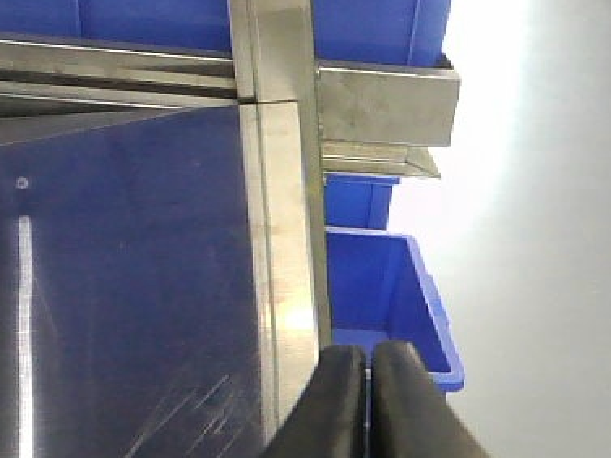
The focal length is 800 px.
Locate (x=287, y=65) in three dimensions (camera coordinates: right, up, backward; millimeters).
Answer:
(-14, 130, -635)

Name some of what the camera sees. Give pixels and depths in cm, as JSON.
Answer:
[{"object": "rack post", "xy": [269, 34], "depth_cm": 62.2}]

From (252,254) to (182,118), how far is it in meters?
0.211

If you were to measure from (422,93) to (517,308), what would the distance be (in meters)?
1.077

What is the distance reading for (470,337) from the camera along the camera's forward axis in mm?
1610

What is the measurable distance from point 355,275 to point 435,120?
58.8 centimetres

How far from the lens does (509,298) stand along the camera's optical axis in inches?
67.48

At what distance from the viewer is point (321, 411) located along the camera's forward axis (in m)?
0.096

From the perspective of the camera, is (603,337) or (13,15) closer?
(13,15)

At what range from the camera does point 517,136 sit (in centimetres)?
244.8

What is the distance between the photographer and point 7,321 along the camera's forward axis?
0.403 m

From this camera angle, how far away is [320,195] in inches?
21.48

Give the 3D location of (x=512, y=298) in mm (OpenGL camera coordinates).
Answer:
(448, -151, -1713)

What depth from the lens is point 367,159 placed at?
762mm

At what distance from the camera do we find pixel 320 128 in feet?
2.200

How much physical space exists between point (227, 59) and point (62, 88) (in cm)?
13.6

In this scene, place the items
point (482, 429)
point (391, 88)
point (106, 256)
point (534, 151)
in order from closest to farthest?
point (106, 256), point (391, 88), point (482, 429), point (534, 151)

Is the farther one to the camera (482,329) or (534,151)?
(534,151)
